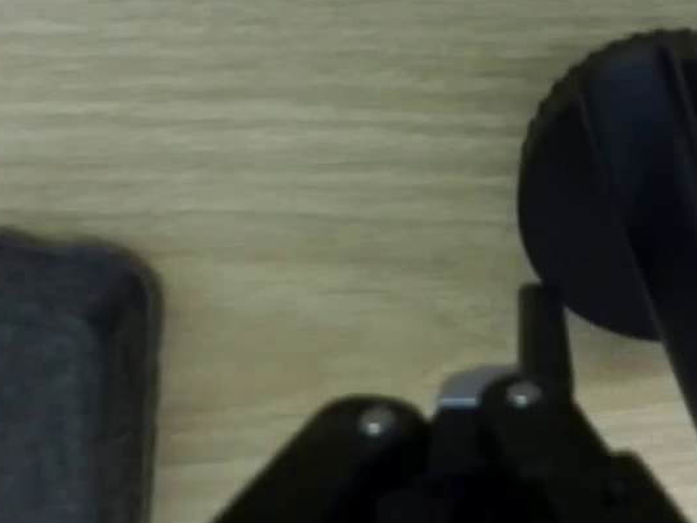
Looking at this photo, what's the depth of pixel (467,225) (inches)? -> 9.0 in
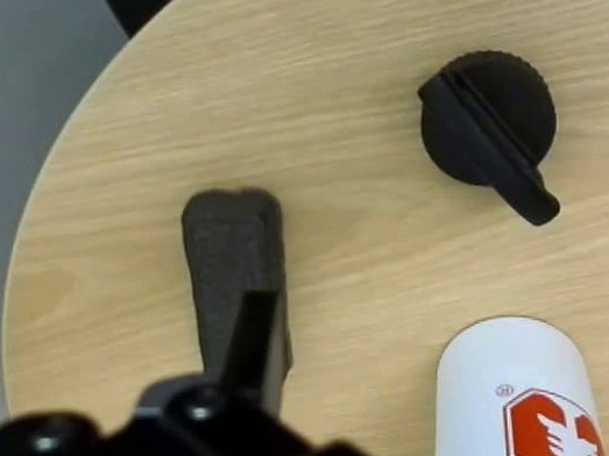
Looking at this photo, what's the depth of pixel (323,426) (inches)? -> 22.2 in
